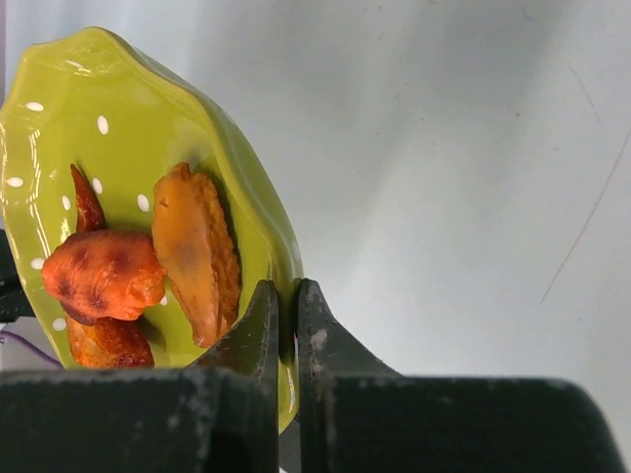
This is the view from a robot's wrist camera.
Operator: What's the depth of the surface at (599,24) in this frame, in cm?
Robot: That's 23.0 centimetres.
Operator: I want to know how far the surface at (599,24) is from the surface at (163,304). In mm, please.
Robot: Roughly 256 millimetres.
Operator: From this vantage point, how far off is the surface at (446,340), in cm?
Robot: Close to 30.4 centimetres.
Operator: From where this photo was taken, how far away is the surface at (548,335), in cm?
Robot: 26.9 centimetres.
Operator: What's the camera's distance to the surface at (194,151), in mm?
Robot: Maybe 157 millimetres.
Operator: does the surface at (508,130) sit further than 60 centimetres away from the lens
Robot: No.
